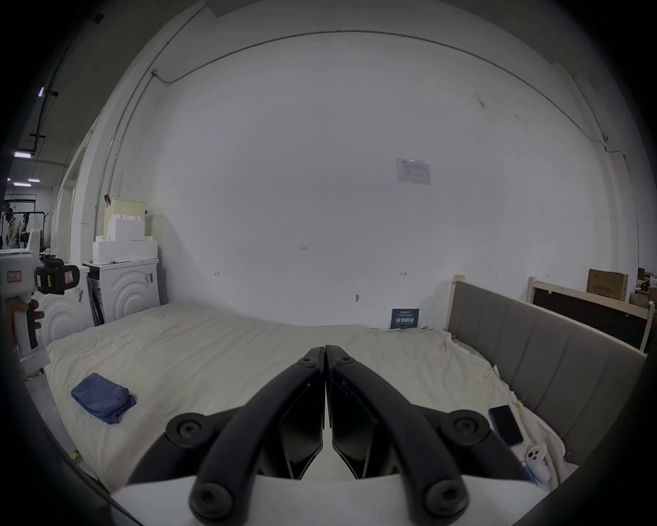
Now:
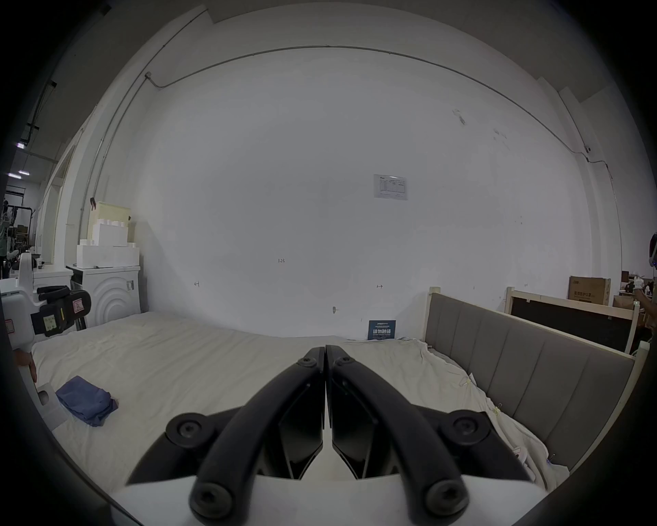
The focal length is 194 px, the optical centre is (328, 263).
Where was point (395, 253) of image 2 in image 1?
[419, 240]
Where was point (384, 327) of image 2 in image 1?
[407, 316]
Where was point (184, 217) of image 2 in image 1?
[202, 208]
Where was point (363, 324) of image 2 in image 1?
[386, 313]
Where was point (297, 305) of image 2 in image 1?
[319, 293]
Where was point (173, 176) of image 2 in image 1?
[189, 168]
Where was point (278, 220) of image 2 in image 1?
[299, 207]
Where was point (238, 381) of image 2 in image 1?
[261, 372]
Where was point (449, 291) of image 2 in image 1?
[473, 279]
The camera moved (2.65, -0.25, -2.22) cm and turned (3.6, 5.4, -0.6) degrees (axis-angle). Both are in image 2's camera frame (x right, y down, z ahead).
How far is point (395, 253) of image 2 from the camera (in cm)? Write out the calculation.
In image 1: (419, 240)
Lens distortion: small
With the camera's turn undone = (419, 240) rotated by (-3.6, -5.4, 0.6) degrees = (397, 254)
Parallax in x = 397 - 395 = 2 px, too small to triangulate
Depth by eye ≈ 116.0 cm
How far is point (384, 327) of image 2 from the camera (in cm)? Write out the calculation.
In image 1: (407, 316)
Lens distortion: small
With the camera's turn undone = (407, 316) rotated by (-3.6, -5.4, 0.6) degrees = (387, 328)
Parallax in x = 387 - 384 = 3 px, too small to triangulate
Depth by eye ≈ 116.3 cm
